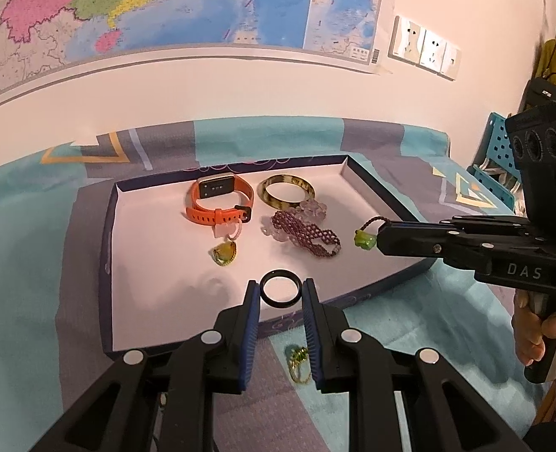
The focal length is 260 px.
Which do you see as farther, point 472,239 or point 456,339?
point 456,339

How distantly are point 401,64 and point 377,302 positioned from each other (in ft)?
1.478

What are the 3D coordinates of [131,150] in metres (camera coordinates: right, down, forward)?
(-0.202, -0.104, 0.306)

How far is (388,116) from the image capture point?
467 millimetres

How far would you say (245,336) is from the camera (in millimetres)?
83

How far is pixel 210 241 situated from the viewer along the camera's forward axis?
0.231 meters

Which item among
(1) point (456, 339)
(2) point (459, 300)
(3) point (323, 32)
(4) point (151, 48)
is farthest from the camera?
(3) point (323, 32)

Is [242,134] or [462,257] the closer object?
[462,257]

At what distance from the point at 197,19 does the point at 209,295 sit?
325mm

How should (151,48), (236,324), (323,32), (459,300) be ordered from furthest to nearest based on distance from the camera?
1. (323,32)
2. (151,48)
3. (459,300)
4. (236,324)

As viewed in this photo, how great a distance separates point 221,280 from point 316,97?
33.3 cm

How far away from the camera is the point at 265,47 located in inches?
11.91

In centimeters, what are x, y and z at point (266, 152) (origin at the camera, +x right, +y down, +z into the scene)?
(-1.8, -11.4, 39.1)

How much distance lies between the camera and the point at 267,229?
25.3 cm

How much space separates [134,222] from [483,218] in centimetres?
31.6

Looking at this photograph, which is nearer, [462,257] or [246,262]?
[462,257]

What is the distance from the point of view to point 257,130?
0.368 meters

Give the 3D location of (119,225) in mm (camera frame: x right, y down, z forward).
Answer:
(-157, 0, 223)

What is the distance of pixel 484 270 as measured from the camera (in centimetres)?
9.7

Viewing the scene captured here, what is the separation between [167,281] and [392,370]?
0.179 meters

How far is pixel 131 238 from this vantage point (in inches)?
8.58

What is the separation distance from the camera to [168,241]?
0.224 m

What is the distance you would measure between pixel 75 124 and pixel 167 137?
14.5 cm
